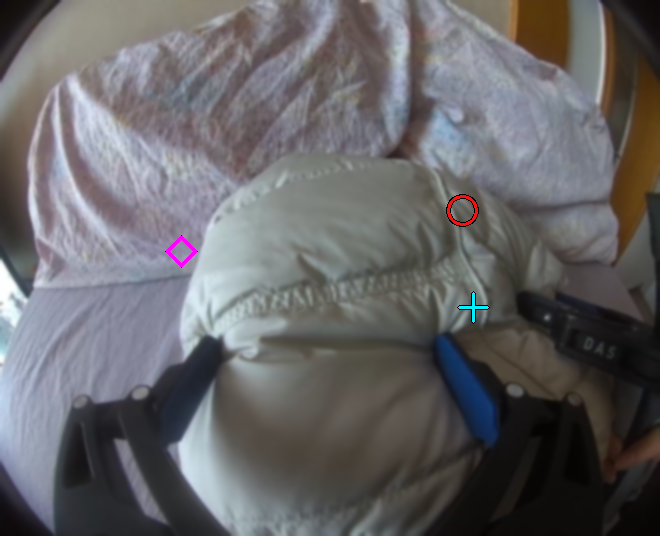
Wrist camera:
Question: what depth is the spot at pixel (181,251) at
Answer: approx. 23.2 cm

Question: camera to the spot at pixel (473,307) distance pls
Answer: approx. 11.2 cm

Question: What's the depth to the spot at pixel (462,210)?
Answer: approx. 12.8 cm

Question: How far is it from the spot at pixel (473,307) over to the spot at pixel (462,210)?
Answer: approx. 5.5 cm

